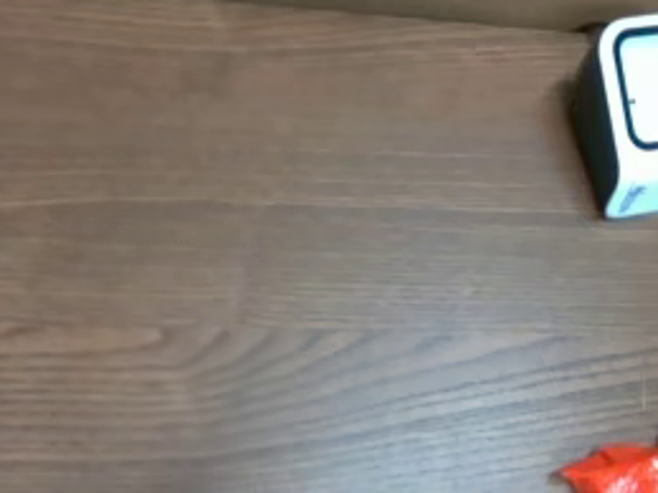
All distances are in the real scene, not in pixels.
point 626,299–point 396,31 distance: 0.270 m
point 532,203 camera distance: 0.591 m
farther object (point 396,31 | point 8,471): point 396,31
